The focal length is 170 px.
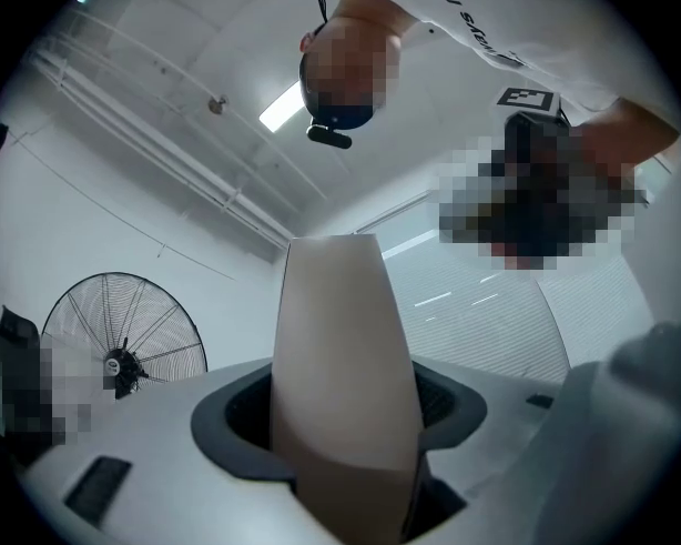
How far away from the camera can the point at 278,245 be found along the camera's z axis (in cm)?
233.1

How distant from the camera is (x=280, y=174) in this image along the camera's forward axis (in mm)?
2408

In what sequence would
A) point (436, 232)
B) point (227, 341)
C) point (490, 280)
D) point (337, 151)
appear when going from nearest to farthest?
1. point (490, 280)
2. point (436, 232)
3. point (227, 341)
4. point (337, 151)

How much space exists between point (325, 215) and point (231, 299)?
5.324ft

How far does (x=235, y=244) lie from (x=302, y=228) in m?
0.992

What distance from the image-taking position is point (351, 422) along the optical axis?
69mm

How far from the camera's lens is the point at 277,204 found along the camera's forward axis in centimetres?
269.2

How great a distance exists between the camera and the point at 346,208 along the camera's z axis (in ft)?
6.869

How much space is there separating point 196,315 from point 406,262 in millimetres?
2003

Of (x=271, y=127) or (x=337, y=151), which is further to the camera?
(x=337, y=151)

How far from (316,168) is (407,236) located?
1936 millimetres

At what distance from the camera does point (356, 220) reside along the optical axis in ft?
6.125

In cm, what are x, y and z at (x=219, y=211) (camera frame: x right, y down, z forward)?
(-171.6, -86.3, 200.5)

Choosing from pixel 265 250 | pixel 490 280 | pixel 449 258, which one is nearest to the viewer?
pixel 490 280

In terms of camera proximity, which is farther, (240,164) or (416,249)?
(240,164)

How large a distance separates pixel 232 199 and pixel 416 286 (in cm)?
201.8

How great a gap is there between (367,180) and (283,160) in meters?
1.334

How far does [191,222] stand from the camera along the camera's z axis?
1.599 metres

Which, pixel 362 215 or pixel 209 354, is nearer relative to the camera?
pixel 209 354

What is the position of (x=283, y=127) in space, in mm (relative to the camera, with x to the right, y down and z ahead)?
(-796, -2002, 1822)

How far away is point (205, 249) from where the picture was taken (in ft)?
5.513

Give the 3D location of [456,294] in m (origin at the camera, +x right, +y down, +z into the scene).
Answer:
(0.758, 0.145, 0.959)

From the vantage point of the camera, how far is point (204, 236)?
1.712 meters
